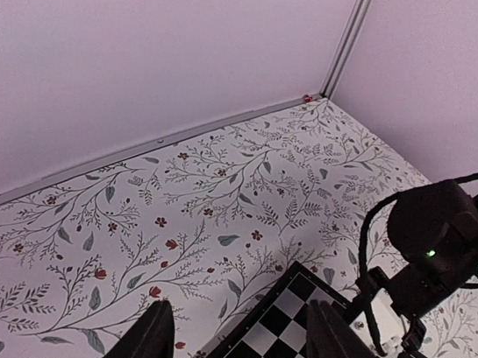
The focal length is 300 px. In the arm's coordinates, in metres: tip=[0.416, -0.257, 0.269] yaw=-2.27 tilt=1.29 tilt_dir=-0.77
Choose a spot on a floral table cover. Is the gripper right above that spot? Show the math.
Floral table cover: at (196, 222)
Going straight down, the gripper lands: below the image
Offset right in the image ≈ -0.006 m
Offset up in the image ≈ 0.226 m
Image right, in the arm's axes = (cos(yaw), sin(yaw)) = (cos(-2.27), sin(-2.27)) = (-0.644, -0.765)
Image up, in the arm's axes = (-sin(yaw), cos(yaw)) = (0.765, -0.644)
Move = offset right × image right + offset up × image up = -0.006 × (-0.644, -0.765) + 0.226 × (0.765, -0.644) = (0.177, -0.141) m
Target = tip + move = (0.416, -0.257) + (0.177, -0.141) = (0.593, -0.398) m
Length of the move = √(0.177² + (-0.141)²) = 0.226 m
Lined up (within 0.02 m)? 0.226 ≥ 0.02, so no
